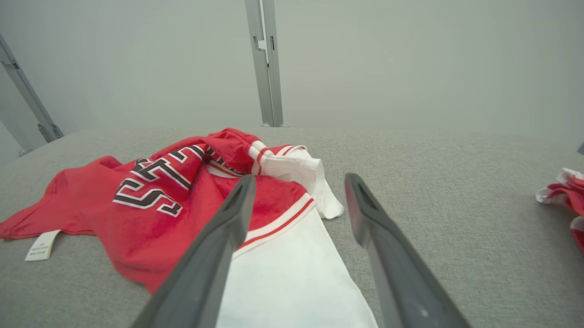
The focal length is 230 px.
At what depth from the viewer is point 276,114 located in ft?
2.48

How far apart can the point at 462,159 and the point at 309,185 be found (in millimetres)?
238

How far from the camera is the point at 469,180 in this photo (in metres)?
0.27

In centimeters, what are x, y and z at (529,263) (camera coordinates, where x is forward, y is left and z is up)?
(18.3, -20.4, -8.7)

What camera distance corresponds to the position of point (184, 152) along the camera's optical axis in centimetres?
22.5

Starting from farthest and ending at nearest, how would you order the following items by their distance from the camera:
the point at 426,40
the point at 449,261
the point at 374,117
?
the point at 374,117, the point at 426,40, the point at 449,261

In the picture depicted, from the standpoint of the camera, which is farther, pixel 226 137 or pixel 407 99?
pixel 407 99

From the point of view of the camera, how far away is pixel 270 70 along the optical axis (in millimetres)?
682

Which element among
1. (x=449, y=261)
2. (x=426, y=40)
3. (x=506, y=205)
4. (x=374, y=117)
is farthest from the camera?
(x=374, y=117)

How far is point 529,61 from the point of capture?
0.54 metres

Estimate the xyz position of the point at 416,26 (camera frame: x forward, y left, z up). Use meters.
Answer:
(0.552, -0.311, 0.342)

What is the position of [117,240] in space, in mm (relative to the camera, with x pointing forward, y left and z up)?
(182, 143, -64)

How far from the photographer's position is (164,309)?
0.05 m

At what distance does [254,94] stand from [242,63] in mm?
99

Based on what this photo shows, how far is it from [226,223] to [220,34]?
2.365ft

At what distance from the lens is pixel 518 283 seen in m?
0.17

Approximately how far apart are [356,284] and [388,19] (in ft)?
2.04

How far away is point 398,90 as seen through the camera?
64.2 centimetres

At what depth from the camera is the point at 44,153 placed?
41.8 centimetres

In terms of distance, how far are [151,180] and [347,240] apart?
190mm

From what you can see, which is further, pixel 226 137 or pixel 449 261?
pixel 226 137

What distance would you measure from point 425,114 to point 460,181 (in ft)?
1.52
